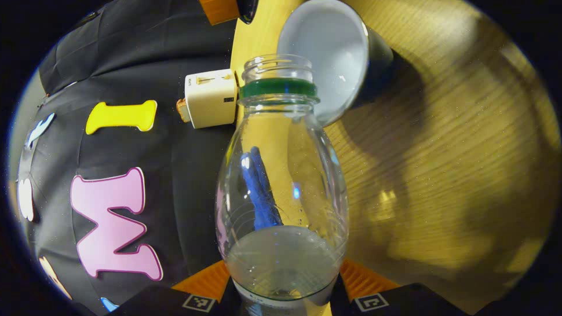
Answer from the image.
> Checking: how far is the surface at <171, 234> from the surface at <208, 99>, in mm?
About 432 mm.
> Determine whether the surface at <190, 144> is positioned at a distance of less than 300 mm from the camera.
No.
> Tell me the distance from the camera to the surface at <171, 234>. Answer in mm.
About 378 mm.
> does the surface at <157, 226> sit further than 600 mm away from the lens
No.
